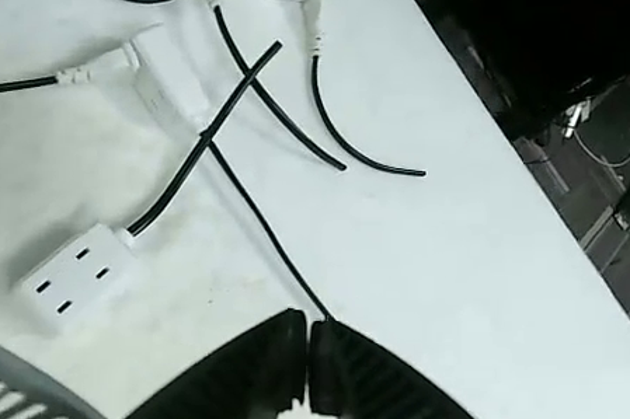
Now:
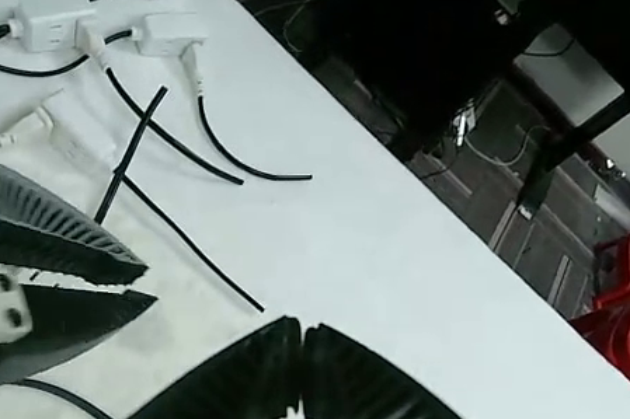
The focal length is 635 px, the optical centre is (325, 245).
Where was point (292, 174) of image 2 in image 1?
[403, 167]
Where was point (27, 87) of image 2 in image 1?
[119, 14]
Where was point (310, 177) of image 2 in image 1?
[423, 173]
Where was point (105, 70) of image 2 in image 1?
[213, 8]
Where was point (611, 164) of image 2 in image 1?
out of view
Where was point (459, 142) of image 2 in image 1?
[568, 133]
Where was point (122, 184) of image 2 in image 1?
[207, 150]
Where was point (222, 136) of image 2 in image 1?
[331, 109]
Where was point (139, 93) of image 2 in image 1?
[247, 41]
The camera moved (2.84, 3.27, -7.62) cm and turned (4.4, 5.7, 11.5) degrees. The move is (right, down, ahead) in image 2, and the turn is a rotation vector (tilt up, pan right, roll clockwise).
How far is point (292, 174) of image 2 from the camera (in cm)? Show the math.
In image 1: (403, 167)
Lens distortion: small
Without the rotation = (403, 167) rotated by (-4.4, -5.7, -11.5) degrees = (328, 209)
Parallax in x = 328 − 292 = 36 px
Pixels from centre = 328 − 325 = 3 px
Depth = (focal length × move right − pixels from centre × move ahead) ÷ parallax = (635 × 2.84 − 3 × (-7.62)) ÷ 36 = (1803.4 − (-22.86)) ÷ 36 = 1826.26 ÷ 36 = 50.7 cm
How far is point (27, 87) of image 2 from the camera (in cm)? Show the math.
In image 1: (119, 14)
Lens distortion: small
Without the rotation = (119, 14) rotated by (-4.4, -5.7, -11.5) degrees = (14, 112)
Parallax in y = 112 − 87 = 25 px
Pixels from centre = 112 − 245 = -133 px
Depth = (focal length × move down − pixels from centre × move ahead) ÷ parallax = (635 × 3.27 − (-133) × (-7.62)) ÷ 25 = (2076.45 − 1013.46) ÷ 25 = 1062.99 ÷ 25 = 42.5 cm
